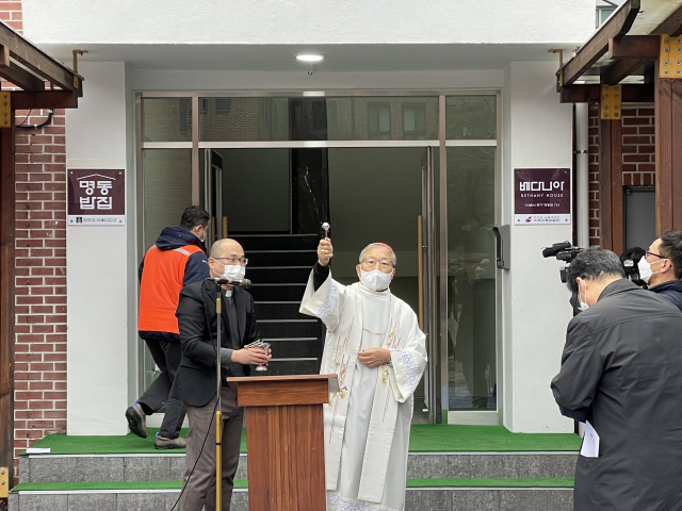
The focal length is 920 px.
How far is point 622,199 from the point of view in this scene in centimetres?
771

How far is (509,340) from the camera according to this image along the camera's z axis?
7621 millimetres

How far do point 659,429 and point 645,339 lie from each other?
0.37m

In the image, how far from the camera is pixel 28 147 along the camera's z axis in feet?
25.0

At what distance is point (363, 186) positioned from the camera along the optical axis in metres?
14.9

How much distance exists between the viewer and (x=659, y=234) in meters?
5.57

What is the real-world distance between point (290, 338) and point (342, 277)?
403 cm

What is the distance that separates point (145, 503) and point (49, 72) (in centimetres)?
308

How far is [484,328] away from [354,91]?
2363mm

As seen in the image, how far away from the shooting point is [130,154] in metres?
7.62

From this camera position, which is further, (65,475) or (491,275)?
(491,275)

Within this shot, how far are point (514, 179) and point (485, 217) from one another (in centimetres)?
59

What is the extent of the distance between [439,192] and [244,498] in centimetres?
320

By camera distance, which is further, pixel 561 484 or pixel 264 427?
pixel 561 484

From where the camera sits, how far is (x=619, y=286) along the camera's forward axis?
387 centimetres

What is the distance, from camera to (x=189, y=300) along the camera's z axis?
5.06m

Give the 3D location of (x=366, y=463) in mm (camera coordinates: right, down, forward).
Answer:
(142, 1180, 5215)

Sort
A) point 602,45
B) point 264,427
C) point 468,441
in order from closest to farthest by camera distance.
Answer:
point 264,427 < point 602,45 < point 468,441

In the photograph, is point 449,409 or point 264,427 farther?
point 449,409

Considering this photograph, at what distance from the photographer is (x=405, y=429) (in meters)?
5.38

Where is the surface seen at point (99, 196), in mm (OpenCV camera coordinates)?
(-1954, -479, 7453)

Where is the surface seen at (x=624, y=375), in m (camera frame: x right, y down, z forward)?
(1.14, 0.48, 3.70)

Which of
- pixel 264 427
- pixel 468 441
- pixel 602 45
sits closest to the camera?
pixel 264 427
